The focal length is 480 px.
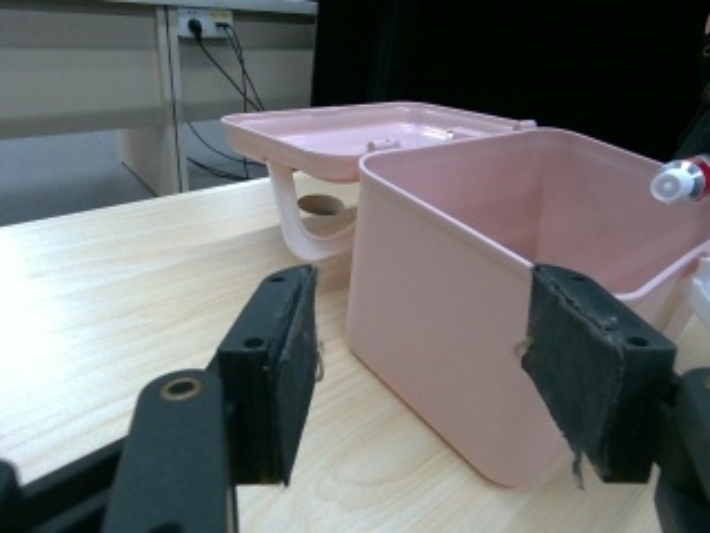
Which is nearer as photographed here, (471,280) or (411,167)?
(471,280)

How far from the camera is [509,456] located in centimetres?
23.2

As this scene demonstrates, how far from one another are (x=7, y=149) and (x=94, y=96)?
83.7cm

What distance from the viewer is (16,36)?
1255mm

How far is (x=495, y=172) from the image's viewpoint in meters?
0.355

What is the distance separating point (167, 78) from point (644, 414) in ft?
5.451

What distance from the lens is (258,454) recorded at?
78 mm

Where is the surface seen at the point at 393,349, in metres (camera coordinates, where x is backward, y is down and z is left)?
(-0.277, 0.048, -0.023)

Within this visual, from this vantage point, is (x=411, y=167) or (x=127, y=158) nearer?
(x=411, y=167)

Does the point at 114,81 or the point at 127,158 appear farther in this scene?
the point at 127,158

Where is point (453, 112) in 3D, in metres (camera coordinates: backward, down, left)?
(-0.462, -0.150, -0.096)

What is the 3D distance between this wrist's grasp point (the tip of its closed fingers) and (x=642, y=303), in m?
0.128

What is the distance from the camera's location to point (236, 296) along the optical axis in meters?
0.361

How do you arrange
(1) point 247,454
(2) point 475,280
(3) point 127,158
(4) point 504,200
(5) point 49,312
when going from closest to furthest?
(1) point 247,454
(2) point 475,280
(5) point 49,312
(4) point 504,200
(3) point 127,158

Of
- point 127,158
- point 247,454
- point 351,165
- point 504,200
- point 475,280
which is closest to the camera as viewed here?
point 247,454

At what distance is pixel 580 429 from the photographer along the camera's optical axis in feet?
0.261

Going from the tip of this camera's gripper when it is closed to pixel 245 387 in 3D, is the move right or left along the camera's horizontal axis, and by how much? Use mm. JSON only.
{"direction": "left", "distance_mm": 33}

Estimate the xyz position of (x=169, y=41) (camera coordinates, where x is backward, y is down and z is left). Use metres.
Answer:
(-1.450, -0.665, 0.545)

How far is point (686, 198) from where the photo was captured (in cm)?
21.2

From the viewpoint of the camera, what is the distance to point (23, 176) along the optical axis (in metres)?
1.820

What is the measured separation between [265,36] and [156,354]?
153.3 centimetres

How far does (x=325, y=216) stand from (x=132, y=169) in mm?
1749

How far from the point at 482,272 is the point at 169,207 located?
0.349m

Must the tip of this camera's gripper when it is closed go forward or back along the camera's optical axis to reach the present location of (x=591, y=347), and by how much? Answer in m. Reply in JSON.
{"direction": "back", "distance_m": 0.037}

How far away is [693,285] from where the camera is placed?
0.216 meters

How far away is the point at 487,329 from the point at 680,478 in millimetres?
152

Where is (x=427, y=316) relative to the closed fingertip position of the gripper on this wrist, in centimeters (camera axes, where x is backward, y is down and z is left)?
(-13.2, 1.8, -2.1)
